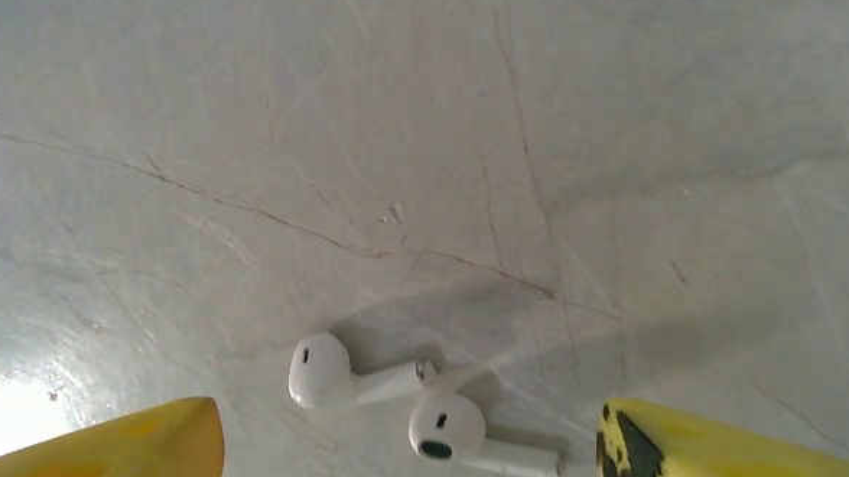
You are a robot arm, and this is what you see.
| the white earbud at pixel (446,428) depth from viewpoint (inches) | 4.5 |
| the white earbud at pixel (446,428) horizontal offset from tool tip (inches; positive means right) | 0.3 |
